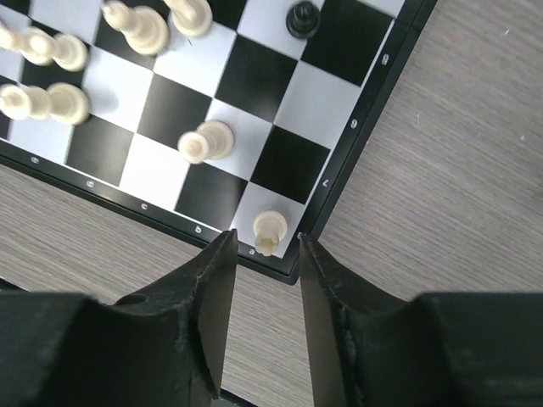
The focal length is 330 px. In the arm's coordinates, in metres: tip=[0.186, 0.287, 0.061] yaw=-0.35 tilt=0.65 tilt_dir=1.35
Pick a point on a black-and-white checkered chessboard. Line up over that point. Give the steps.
Black-and-white checkered chessboard: pixel (300, 102)
Where the gripper would land: (267, 240)
Error right in the image: about 0.013 m
Error up in the image: about 0.062 m
Image right, in the arm's axes = (cos(yaw), sin(yaw)) = (cos(-0.35), sin(-0.35)) = (0.939, -0.343)
Image up, in the arm's axes = (-sin(yaw), cos(yaw)) = (0.343, 0.939)
Move = error right * image right + error up * image up = 0.013 * (0.939, -0.343) + 0.062 * (0.343, 0.939) = (0.033, 0.054) m
Goal = tip + move = (0.186, 0.287) + (0.033, 0.054) = (0.219, 0.341) m
Distance to move = sqrt(0.033^2 + 0.054^2) = 0.063 m
Lined up before moving (within 0.02 m)? 0.063 >= 0.02, so no
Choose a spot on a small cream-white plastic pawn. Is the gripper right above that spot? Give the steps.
Small cream-white plastic pawn: pixel (270, 226)
Where the gripper would land: (267, 240)
Error right in the image: about 0.000 m
Error up in the image: about 0.003 m
Image right, in the arm's axes = (cos(yaw), sin(yaw)) = (cos(-0.35), sin(-0.35)) = (0.939, -0.343)
Image up, in the arm's axes = (-sin(yaw), cos(yaw)) = (0.343, 0.939)
Move = error right * image right + error up * image up = 0.000 * (0.939, -0.343) + 0.003 * (0.343, 0.939) = (0.001, 0.003) m
Goal = tip + move = (0.186, 0.287) + (0.001, 0.003) = (0.187, 0.290) m
Distance to move = sqrt(0.001^2 + 0.003^2) = 0.003 m
Lined up (within 0.02 m)? 0.003 < 0.02, so yes
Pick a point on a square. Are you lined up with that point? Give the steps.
Square: pixel (257, 74)
Where the gripper would land: (267, 240)
Error right in the image: about -0.007 m
Error up in the image: about 0.075 m
Image right, in the arm's axes = (cos(yaw), sin(yaw)) = (cos(-0.35), sin(-0.35)) = (0.939, -0.343)
Image up, in the arm's axes = (-sin(yaw), cos(yaw)) = (0.343, 0.939)
Move = error right * image right + error up * image up = -0.007 * (0.939, -0.343) + 0.075 * (0.343, 0.939) = (0.019, 0.073) m
Goal = tip + move = (0.186, 0.287) + (0.019, 0.073) = (0.205, 0.360) m
Distance to move = sqrt(0.019^2 + 0.073^2) = 0.075 m
Lined up (within 0.02 m)? 0.075 >= 0.02, so no
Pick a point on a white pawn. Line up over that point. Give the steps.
White pawn: pixel (212, 140)
Where the gripper would land: (267, 240)
Error right in the image: about -0.023 m
Error up in the image: about 0.045 m
Image right, in the arm's axes = (cos(yaw), sin(yaw)) = (cos(-0.35), sin(-0.35)) = (0.939, -0.343)
Image up, in the arm's axes = (-sin(yaw), cos(yaw)) = (0.343, 0.939)
Move = error right * image right + error up * image up = -0.023 * (0.939, -0.343) + 0.045 * (0.343, 0.939) = (-0.006, 0.050) m
Goal = tip + move = (0.186, 0.287) + (-0.006, 0.050) = (0.180, 0.337) m
Distance to move = sqrt((-0.006)^2 + 0.050^2) = 0.050 m
Lined up before moving (within 0.02 m)? 0.050 >= 0.02, so no
